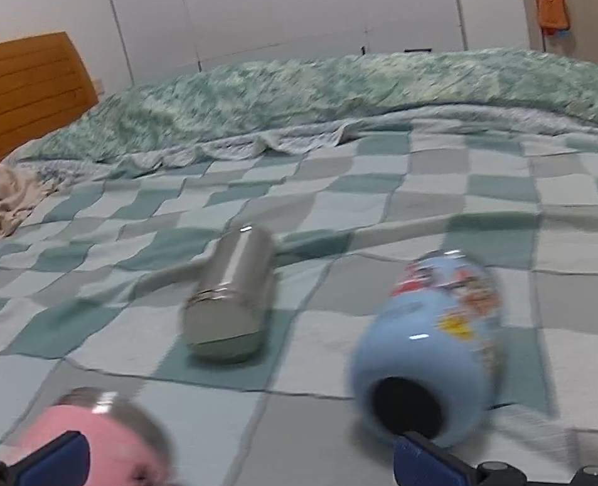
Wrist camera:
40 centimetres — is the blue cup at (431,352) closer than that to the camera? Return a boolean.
True
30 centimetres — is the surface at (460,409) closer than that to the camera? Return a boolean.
True
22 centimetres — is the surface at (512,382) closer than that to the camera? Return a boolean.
False
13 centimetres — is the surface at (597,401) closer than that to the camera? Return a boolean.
False
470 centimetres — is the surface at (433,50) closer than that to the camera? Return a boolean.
True
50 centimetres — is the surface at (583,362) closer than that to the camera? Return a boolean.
True
